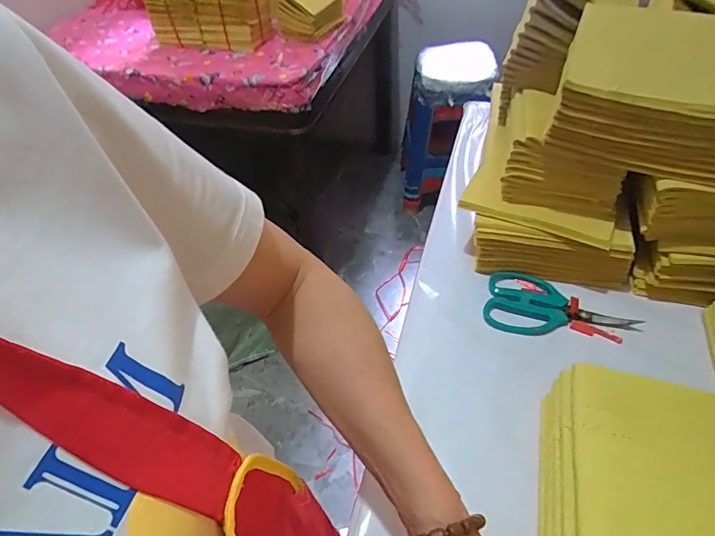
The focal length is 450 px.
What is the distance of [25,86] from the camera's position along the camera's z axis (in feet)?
0.535

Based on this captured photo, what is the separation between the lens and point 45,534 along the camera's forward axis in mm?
118

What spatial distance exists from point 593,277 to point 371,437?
37.1cm

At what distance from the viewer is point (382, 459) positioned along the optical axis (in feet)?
0.900

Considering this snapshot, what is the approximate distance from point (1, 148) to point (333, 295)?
0.205m

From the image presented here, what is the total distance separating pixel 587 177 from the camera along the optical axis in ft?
1.590

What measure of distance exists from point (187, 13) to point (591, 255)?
131.9 centimetres

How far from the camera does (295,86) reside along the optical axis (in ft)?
3.932

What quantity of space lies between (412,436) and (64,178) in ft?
0.741

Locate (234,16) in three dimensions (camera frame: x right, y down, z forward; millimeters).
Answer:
(-337, -680, 1275)

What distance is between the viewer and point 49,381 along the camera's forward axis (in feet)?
0.397

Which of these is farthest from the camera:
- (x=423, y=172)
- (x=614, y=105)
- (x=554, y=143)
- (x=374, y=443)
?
(x=423, y=172)

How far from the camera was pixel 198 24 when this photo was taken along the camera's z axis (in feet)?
4.400

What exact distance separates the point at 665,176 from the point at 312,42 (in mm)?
1091

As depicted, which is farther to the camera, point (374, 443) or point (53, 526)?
point (374, 443)

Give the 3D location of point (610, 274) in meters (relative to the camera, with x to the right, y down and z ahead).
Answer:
(0.280, 0.009, 0.522)

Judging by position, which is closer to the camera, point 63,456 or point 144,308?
point 63,456

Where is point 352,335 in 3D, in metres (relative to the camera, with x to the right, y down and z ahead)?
(-0.004, 0.047, 0.306)

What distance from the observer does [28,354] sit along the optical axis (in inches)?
4.58

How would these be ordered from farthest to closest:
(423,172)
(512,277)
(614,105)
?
(423,172) > (512,277) > (614,105)

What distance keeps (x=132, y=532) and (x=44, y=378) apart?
0.174ft

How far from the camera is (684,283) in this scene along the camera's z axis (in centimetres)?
50.1

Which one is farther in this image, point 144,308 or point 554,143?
point 554,143
